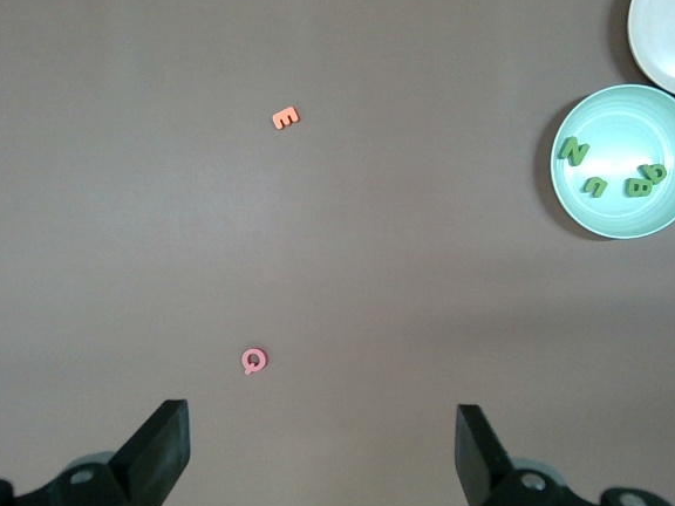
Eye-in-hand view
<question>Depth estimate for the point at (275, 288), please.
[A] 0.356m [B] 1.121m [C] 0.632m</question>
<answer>C</answer>
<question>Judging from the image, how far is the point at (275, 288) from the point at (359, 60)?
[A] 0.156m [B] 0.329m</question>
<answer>B</answer>
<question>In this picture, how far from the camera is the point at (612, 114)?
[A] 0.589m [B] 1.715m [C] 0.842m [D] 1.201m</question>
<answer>A</answer>
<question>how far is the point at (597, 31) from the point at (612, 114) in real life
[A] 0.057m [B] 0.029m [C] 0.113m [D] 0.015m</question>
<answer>C</answer>
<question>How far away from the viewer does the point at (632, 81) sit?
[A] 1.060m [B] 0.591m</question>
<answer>B</answer>
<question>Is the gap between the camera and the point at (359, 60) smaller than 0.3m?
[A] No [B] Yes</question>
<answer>A</answer>
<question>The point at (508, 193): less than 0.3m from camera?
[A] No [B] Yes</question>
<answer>A</answer>
